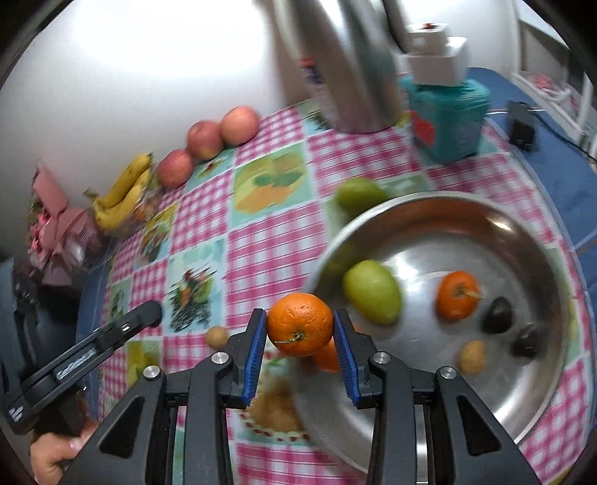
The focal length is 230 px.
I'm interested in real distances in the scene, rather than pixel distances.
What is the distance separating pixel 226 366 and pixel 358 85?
29.0cm

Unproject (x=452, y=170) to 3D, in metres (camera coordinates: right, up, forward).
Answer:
(0.169, 0.094, 0.196)

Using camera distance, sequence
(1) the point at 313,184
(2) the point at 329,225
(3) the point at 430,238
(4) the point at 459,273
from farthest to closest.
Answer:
(1) the point at 313,184
(2) the point at 329,225
(3) the point at 430,238
(4) the point at 459,273

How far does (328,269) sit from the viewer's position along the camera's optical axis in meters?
0.182

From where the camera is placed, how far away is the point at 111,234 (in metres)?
0.411

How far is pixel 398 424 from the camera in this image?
4.6 cm

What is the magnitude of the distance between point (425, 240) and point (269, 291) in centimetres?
15.7

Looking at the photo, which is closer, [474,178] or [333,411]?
[333,411]

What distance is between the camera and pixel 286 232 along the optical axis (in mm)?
248

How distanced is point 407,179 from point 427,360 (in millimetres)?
179

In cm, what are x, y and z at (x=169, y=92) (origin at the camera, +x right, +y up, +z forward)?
(-24.4, 31.3, 29.9)

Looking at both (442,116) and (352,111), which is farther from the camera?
(352,111)

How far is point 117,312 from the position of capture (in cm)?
34.8

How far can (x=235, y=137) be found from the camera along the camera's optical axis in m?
0.347

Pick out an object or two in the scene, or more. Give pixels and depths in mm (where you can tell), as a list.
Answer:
- shiny silver metal bowl (522,392)
- green fruit (371,291): 154 mm
- orange tangerine (457,295): 130 mm

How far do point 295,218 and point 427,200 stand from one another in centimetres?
13.9

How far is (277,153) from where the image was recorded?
12.36 inches

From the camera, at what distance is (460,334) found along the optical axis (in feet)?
0.468
